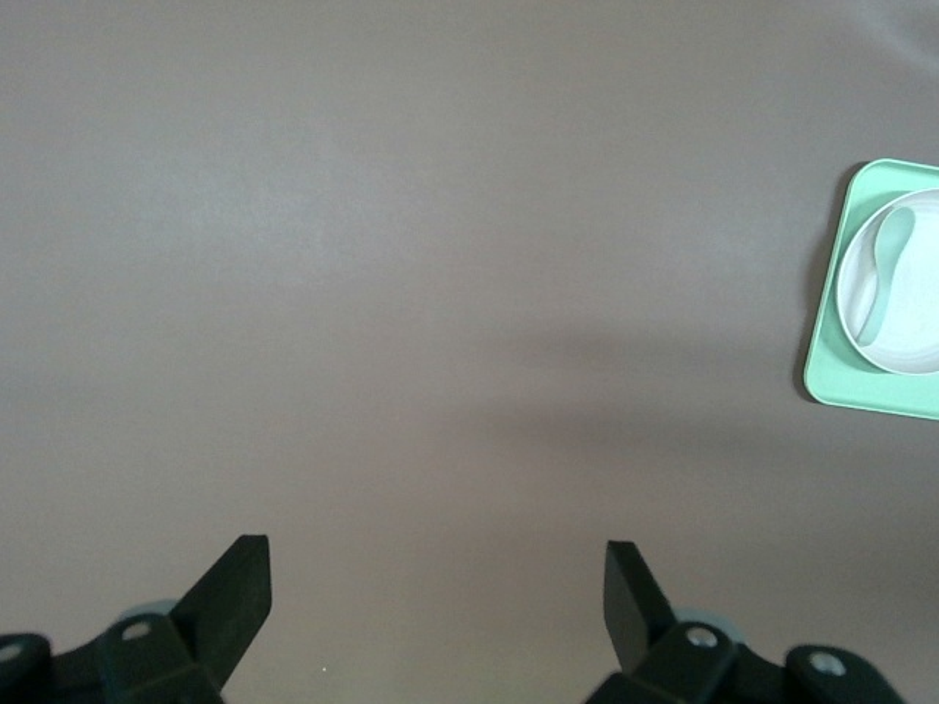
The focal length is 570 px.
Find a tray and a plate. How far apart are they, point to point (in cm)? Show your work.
Tray: at (842, 377), depth ≈ 63.4 cm
Plate: at (904, 348), depth ≈ 63.0 cm
Offset in the image plane ≈ 7.4 cm
Depth offset = 63.4 − 63.0 = 0.4 cm
Distance = √(offset in the image plane² + depth offset²) = √(7.4² + 0.4²) = 7.4 cm
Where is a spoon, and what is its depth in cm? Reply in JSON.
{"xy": [898, 226], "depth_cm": 61.0}
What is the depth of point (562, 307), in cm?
60.9
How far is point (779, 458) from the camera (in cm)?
64.5
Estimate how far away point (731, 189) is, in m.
0.601
